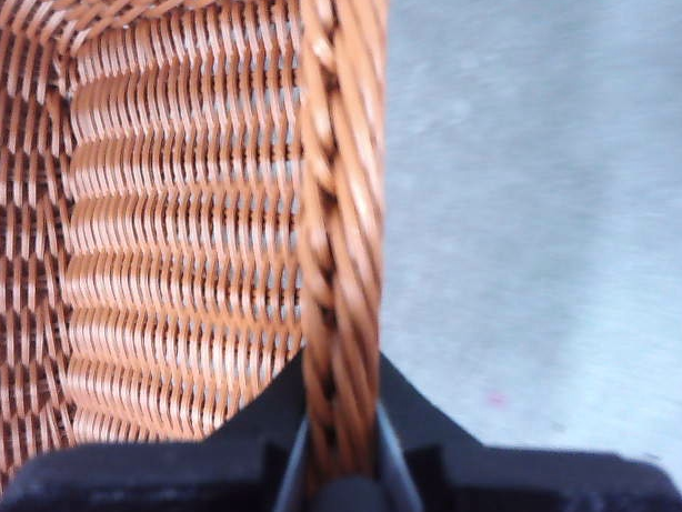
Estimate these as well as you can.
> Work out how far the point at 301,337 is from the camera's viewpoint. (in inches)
Looks like 6.7 inches.
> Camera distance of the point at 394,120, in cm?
31.3 centimetres.
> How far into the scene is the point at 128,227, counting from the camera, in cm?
It's roughly 21.1 centimetres from the lens.
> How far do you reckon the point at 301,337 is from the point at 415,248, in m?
roughly 0.156 metres
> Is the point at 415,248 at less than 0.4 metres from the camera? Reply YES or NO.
YES.
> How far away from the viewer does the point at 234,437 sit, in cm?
It's about 8.1 centimetres away.
